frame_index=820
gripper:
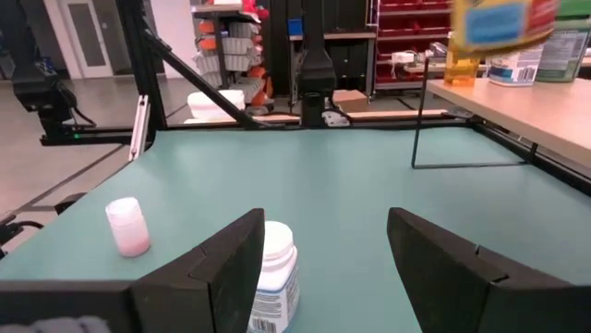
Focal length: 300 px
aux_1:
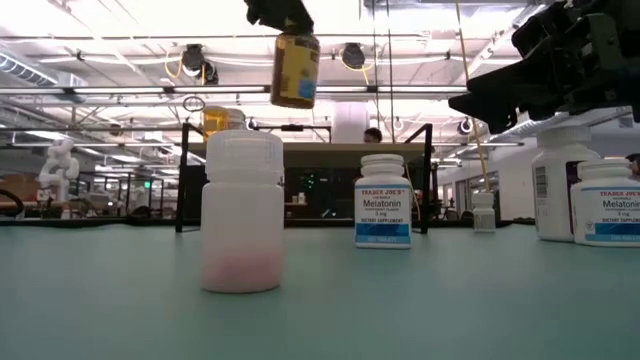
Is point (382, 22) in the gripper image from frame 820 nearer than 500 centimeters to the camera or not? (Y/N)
Y.
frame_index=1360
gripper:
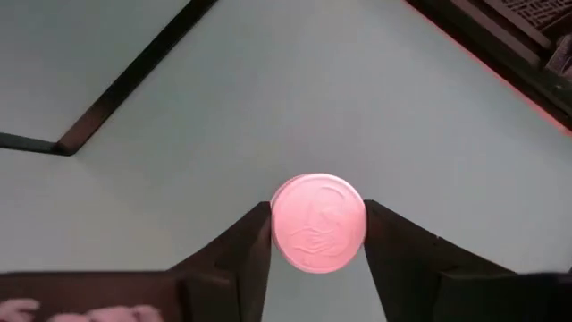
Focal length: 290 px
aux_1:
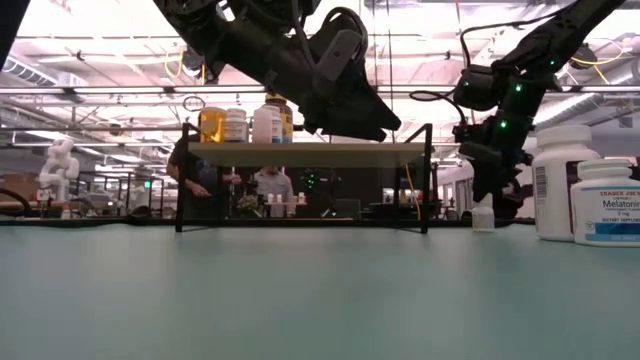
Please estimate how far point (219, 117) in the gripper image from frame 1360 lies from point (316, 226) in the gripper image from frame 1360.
10.0 centimeters.
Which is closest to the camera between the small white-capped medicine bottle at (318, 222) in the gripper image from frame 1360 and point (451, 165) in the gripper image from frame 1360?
The small white-capped medicine bottle at (318, 222) in the gripper image from frame 1360.
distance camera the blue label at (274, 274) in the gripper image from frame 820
22.4 centimeters.
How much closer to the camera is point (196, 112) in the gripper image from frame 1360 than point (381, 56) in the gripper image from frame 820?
349.2 centimeters.
